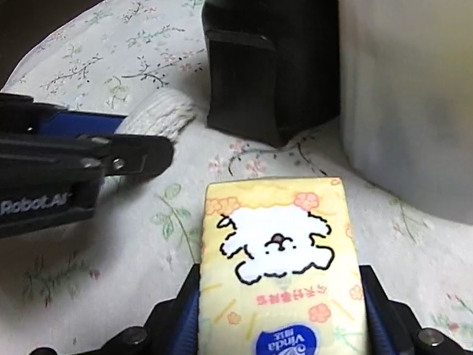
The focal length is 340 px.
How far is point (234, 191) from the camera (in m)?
0.122
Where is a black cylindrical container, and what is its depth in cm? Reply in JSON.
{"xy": [269, 17], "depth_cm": 12.8}
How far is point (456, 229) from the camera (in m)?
0.141
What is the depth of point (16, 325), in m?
0.115
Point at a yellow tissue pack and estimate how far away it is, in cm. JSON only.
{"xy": [281, 305], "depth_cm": 9.5}
